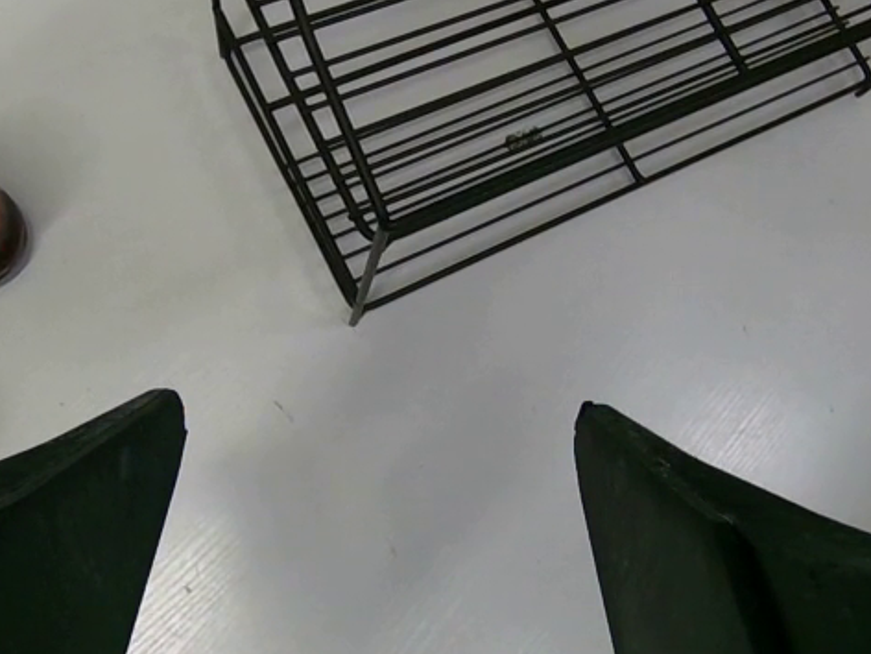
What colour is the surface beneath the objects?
The surface is a light grey or off-white.
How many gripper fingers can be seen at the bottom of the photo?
Two fingers
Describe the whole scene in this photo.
A black wire rack stands on a pale, slightly shiny surface at the top of the view. Two dark gripper fingers reach in from the lower left and lower right corners. Part of a rounded dark brown object shows at the left edge.
The rack at pixel (552, 48) sits on which side of the fingers, left or right?
right
